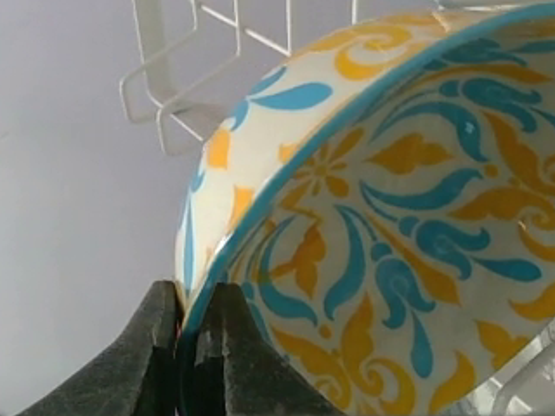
Operator: How far does the camera sit from the point at 110,115, in millimetres? Tell me briefly.
Robot: It's about 571 mm away.
Operator: Can you measure the point at 448,123 to the point at 297,252, in millimetres? Tell me briefly.
Robot: About 51 mm.
Operator: Camera distance of the point at 297,252, in millimetres? Tell me briefly.
Robot: 179 mm.
Operator: What distance separates the point at 347,406 from the camera, in millimetres? Tell me briefly.
Robot: About 179 mm from the camera.
Operator: Along the viewing direction, how far away is the point at 448,123, in millimetres? Tell me briefly.
Robot: I'd estimate 179 mm.
